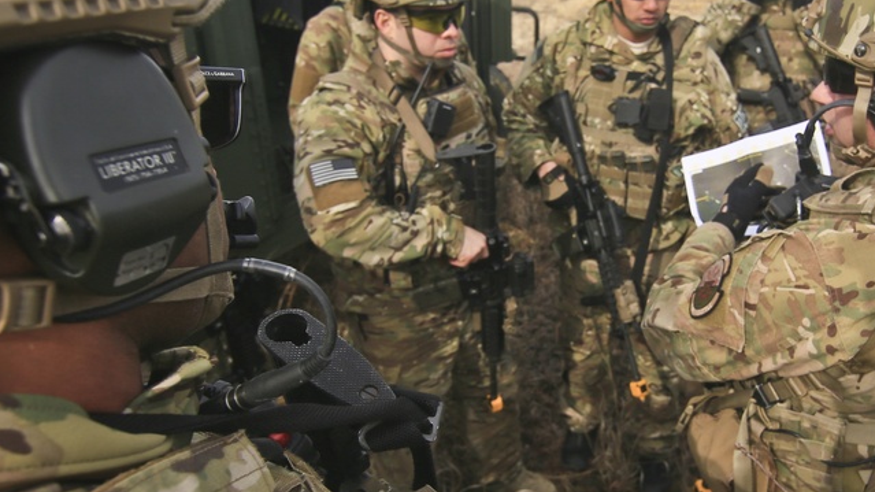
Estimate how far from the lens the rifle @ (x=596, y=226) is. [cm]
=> About 204.3 centimeters
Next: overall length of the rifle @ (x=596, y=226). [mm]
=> About 739 millimeters
